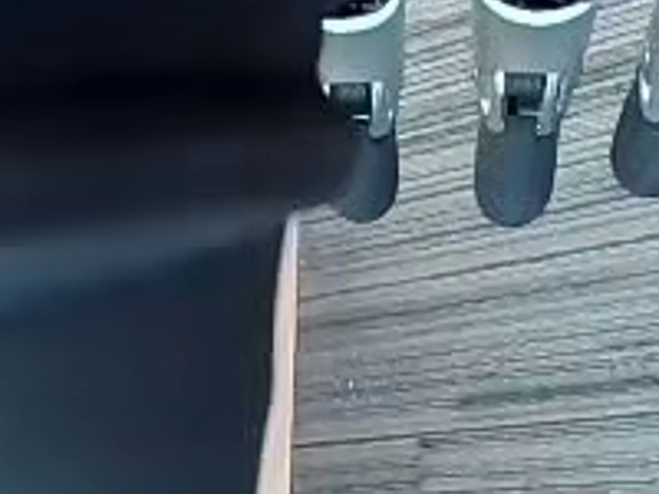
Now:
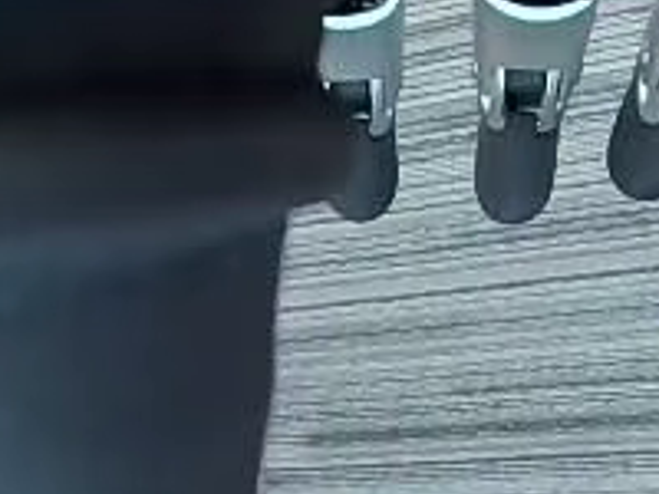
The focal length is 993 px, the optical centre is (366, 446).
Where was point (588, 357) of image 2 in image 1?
out of view
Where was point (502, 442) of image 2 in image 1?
[654, 395]
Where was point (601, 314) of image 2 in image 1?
out of view
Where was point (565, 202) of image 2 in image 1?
out of view
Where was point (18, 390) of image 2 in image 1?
on the gripper
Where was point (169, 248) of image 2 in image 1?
on the gripper
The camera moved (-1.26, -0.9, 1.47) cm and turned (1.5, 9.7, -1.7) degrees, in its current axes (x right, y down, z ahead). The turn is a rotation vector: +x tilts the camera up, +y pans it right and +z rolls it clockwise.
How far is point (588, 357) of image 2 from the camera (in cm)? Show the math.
Match in image 1: out of view, so can't triangulate
Estimated depth ≈ 63.1 cm
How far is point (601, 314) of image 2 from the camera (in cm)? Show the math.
Match in image 1: out of view, so can't triangulate
Estimated depth ≈ 63.3 cm
